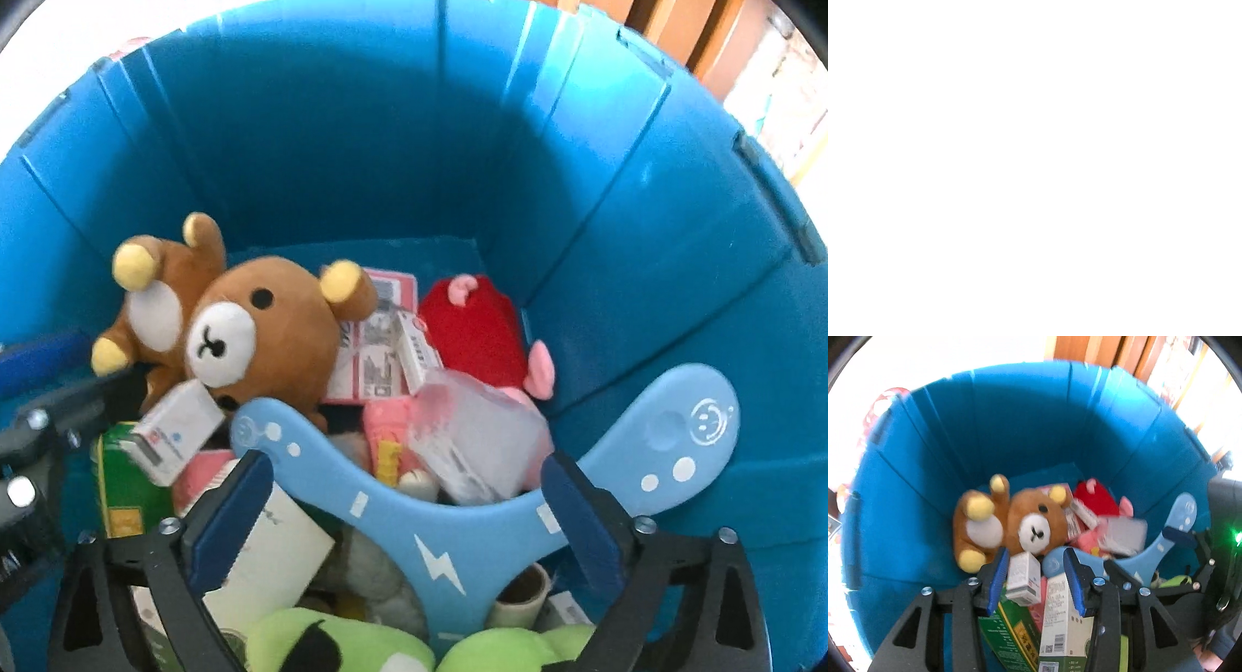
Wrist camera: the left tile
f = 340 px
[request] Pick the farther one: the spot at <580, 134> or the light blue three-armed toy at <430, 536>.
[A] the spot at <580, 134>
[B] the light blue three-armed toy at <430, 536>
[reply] A
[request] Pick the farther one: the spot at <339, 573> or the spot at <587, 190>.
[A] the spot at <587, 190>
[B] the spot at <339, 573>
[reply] A
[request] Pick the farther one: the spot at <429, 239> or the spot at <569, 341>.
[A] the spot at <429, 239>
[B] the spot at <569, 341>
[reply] A
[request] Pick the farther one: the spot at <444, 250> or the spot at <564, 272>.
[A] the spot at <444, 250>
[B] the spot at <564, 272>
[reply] A
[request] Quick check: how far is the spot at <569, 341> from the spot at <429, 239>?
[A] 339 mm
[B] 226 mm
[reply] B
